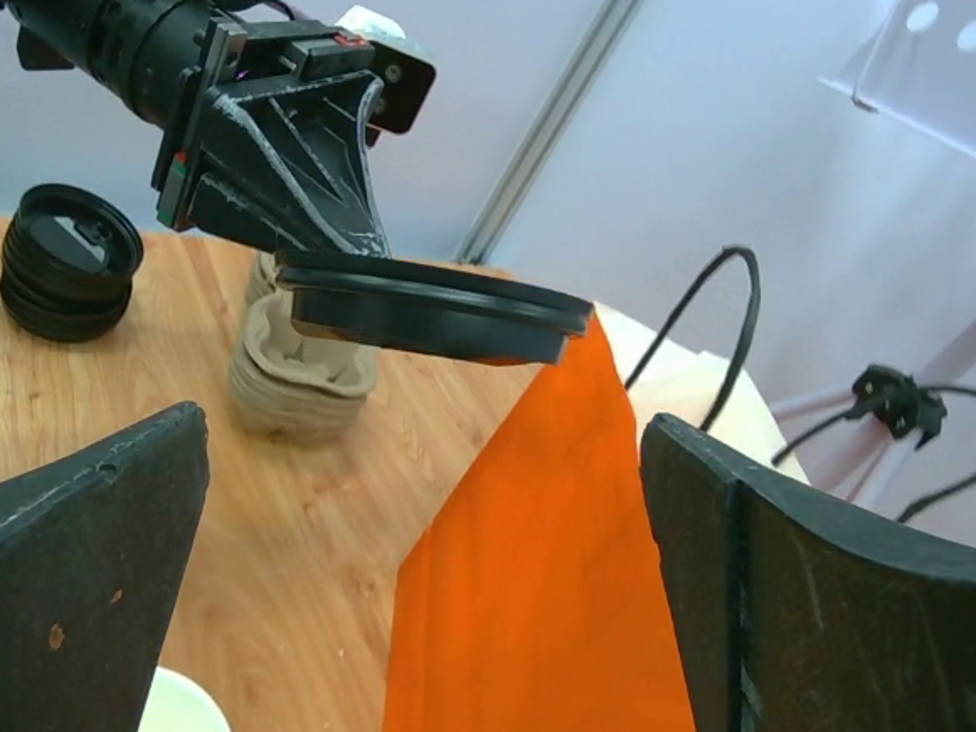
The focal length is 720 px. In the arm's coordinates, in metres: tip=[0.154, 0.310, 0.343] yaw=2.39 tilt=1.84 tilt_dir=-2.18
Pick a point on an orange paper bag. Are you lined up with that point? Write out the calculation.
Orange paper bag: at (530, 638)
Going straight down, the gripper lands: below the picture
Error right in the picture: about 0.122 m
Error up in the picture: about 0.083 m
Picture right, in the arm's axes = (cos(yaw), sin(yaw)) = (cos(2.39), sin(2.39)) = (-0.731, 0.683)
Picture up, in the arm's axes = (-sin(yaw), cos(yaw)) = (-0.683, -0.731)
Move = error right * picture right + error up * picture up = 0.122 * (-0.731, 0.683) + 0.083 * (-0.683, -0.731) = (-0.146, 0.023) m
New position = tip + move = (0.154, 0.310) + (-0.146, 0.023) = (0.008, 0.333) m
Distance to move = sqrt((-0.146)^2 + 0.023^2) = 0.148 m
Lined up (within 0.02 m)? 0.148 >= 0.02, so no
